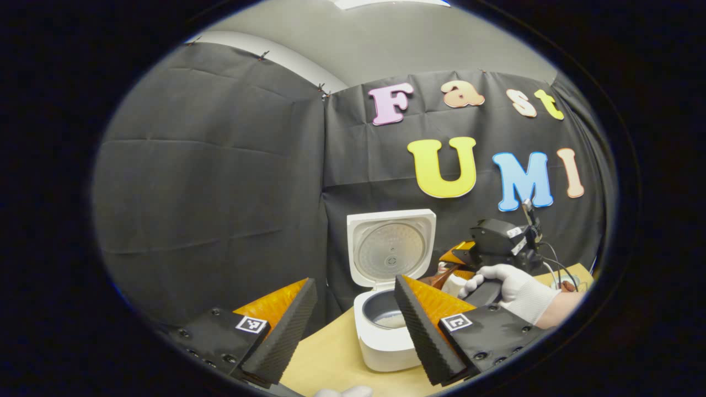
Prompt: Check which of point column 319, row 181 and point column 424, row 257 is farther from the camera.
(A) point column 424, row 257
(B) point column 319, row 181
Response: B

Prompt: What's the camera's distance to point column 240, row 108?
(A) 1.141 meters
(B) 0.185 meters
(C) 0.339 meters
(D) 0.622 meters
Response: D

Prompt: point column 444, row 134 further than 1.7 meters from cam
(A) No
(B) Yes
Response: A

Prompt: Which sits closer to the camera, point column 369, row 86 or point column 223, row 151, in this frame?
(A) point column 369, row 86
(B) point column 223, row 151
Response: B

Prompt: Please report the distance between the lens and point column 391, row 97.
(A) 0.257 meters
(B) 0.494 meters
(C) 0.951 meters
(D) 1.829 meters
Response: C

